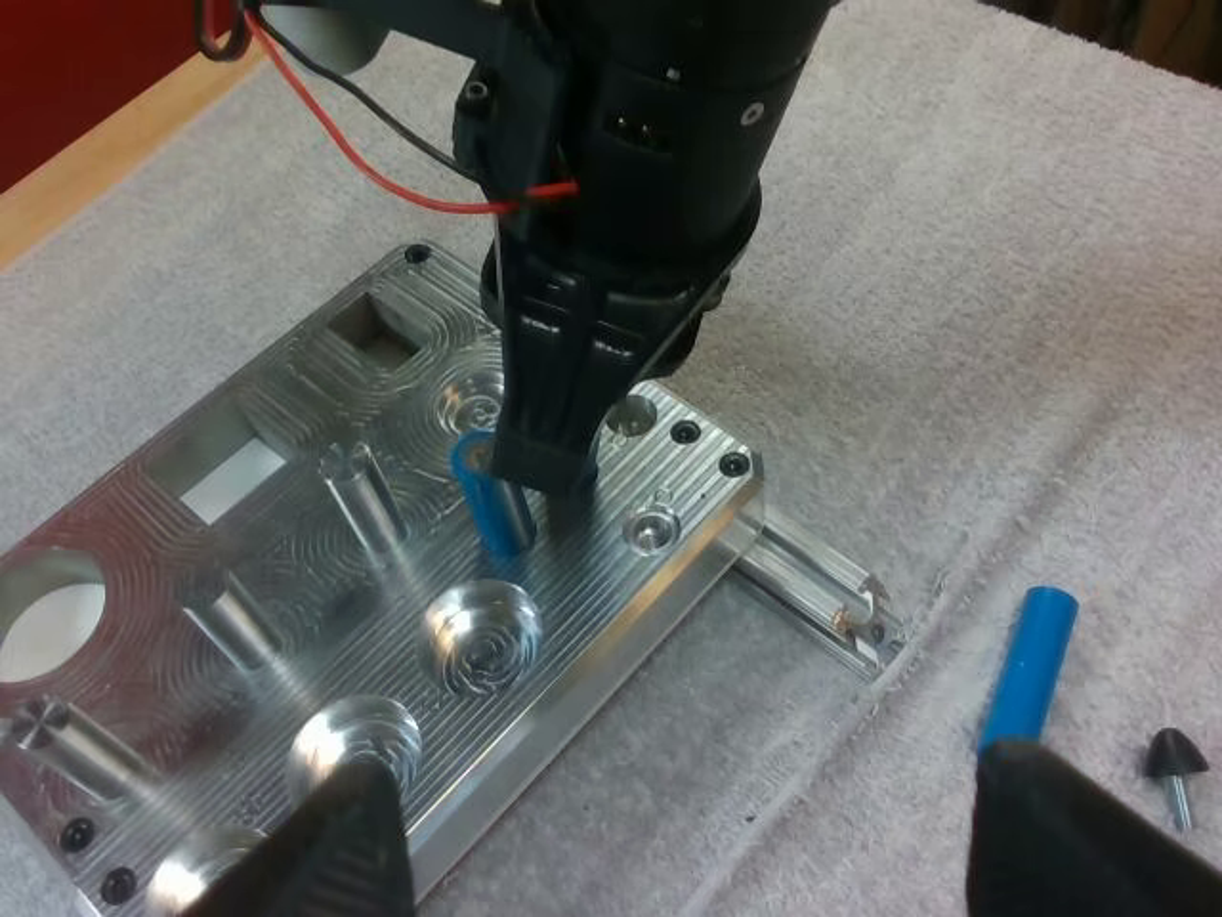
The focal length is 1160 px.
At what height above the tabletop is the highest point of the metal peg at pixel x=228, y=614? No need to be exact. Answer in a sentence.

It reaches 10 centimetres.

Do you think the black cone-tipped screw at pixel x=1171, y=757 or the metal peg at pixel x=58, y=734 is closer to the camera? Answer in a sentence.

The metal peg is the nearer one.

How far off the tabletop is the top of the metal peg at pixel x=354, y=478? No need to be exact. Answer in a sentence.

It reaches 10 centimetres.

